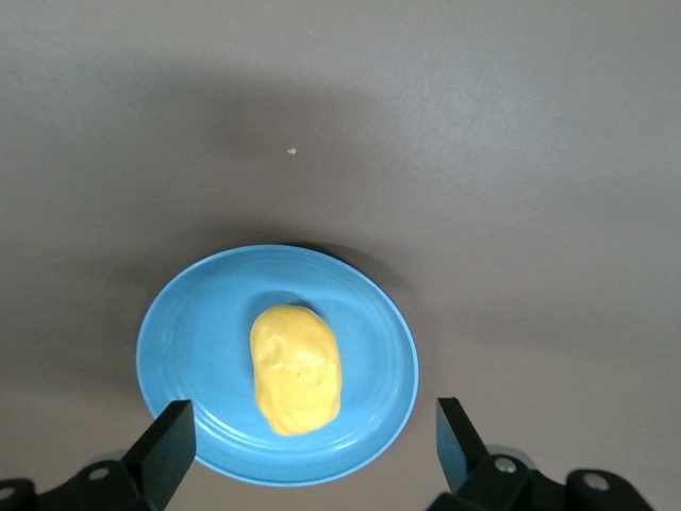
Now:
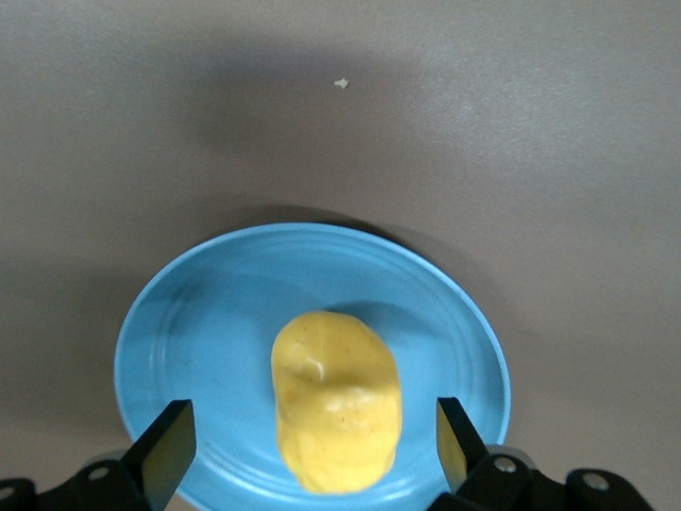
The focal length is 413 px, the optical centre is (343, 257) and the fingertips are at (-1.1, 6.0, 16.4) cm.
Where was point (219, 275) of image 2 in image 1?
[212, 281]
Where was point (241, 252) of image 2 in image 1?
[227, 265]
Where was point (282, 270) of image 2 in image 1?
[257, 277]
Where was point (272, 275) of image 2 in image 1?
[250, 280]
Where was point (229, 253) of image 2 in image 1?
[219, 266]
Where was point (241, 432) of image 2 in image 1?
[229, 402]
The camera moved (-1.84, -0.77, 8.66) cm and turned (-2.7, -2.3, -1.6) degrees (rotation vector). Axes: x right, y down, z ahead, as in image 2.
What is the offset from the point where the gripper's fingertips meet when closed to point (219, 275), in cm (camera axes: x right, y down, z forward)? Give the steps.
Same point in image 1: (212, 281)
Lens distortion: small
Without the rotation = (212, 281) rotated by (2.7, 2.3, 1.6) degrees = (230, 258)
Parallax in y = 258 - 275 = -17 px
Pixels from centre = 258 - 257 = 1 px
Depth = (focal length * move down - pixels from centre * move ahead) / parallax = (413 * (-0.77) - 1 * 8.66) / (-17) = (-318.01 - 8.66) / (-17) = -326.67 / (-17) = 19.2 cm
Right of the camera = (x - centre x) * depth / focal length = (219 - 343) * 19.2 / 413 = -5.8 cm
Down from the camera = (y - centre y) * depth / focal length = (275 - 257) * 19.2 / 413 = 0.8 cm
From the fingertips = (right, down, depth) - fingertips = (-5.8, 0.8, 19.2) - (-1.1, 6.0, 16.4) = (-4.7, -5.2, 2.8) cm
Is that point where the fingertips would close? no
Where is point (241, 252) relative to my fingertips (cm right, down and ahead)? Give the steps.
Same point in image 1: (227, 265)
Lens distortion: small
Without the rotation = (227, 265) rotated by (2.7, 2.3, 1.6) degrees = (245, 243)
Parallax in y = 243 - 252 = -9 px, too small to triangulate
Estimated depth ~ 19.4 cm
Right of the camera = (x - centre x) * depth / focal length = (241 - 343) * 19.4 / 413 = -4.8 cm
Down from the camera = (y - centre y) * depth / focal length = (252 - 257) * 19.4 / 413 = -0.2 cm
From the fingertips = (right, down, depth) - fingertips = (-4.8, -0.2, 19.4) - (-1.1, 6.0, 16.4) = (-3.7, -6.2, 3.0) cm
Is that point where the fingertips would close? no
